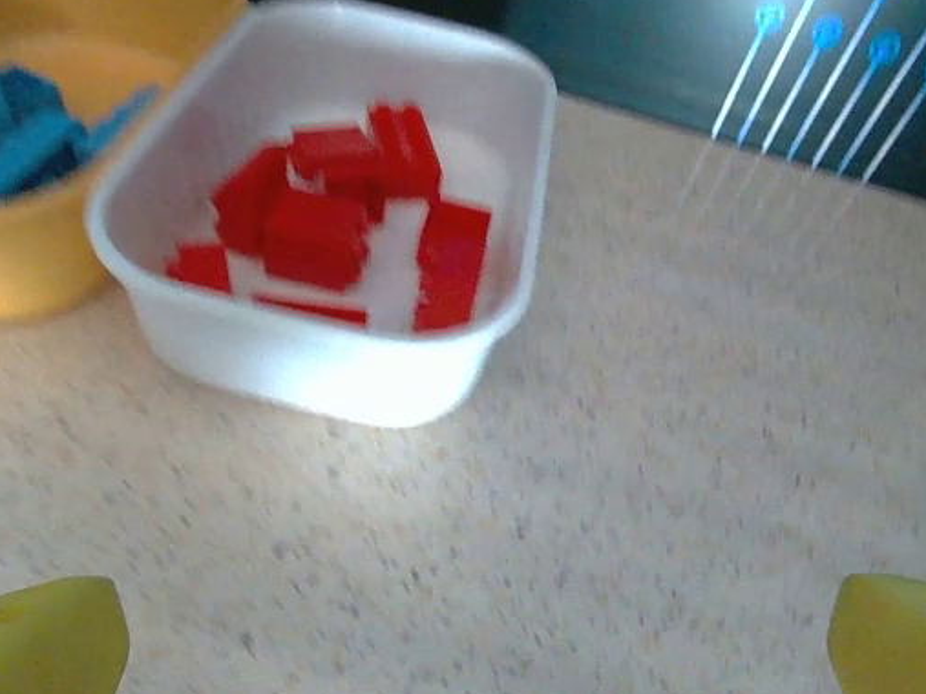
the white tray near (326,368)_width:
16.5 cm
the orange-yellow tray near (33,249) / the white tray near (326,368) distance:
11.7 cm
